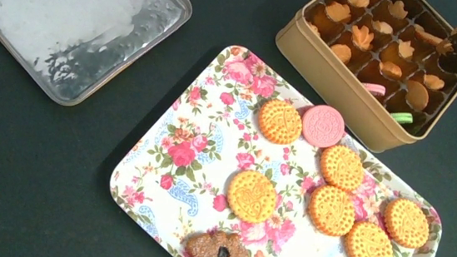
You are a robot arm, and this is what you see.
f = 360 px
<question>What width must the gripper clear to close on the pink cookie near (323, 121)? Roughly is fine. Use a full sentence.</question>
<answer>To grasp the pink cookie near (323, 121), the gripper must open about 4 cm.</answer>
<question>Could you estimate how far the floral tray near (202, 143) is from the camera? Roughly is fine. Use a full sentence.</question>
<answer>The camera sees the floral tray near (202, 143) at a depth of 35 cm.</answer>
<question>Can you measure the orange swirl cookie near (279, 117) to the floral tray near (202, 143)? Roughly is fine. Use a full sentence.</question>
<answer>The orange swirl cookie near (279, 117) and the floral tray near (202, 143) are 9 cm apart.</answer>
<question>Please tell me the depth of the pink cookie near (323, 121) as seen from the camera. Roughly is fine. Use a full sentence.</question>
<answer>The pink cookie near (323, 121) lies at roughly 38 cm from the camera.</answer>
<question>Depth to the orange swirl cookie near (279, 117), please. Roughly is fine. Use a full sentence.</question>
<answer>The orange swirl cookie near (279, 117) is at a depth of 38 cm.</answer>
